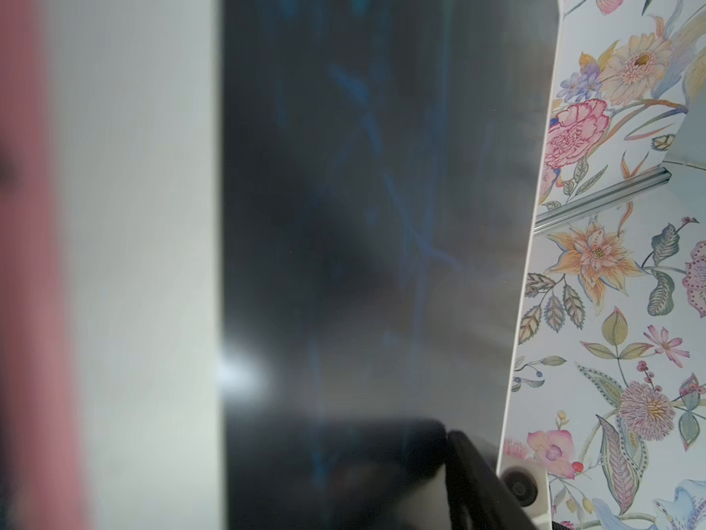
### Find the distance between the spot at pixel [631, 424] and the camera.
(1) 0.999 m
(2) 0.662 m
2

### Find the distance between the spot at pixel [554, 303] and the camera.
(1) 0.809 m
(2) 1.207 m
1

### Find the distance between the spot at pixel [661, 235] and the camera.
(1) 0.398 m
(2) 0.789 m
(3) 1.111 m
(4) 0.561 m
2

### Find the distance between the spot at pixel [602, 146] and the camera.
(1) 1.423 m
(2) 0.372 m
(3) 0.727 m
3

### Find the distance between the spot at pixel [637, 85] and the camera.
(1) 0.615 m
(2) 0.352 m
1

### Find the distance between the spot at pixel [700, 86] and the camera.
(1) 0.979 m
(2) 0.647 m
2

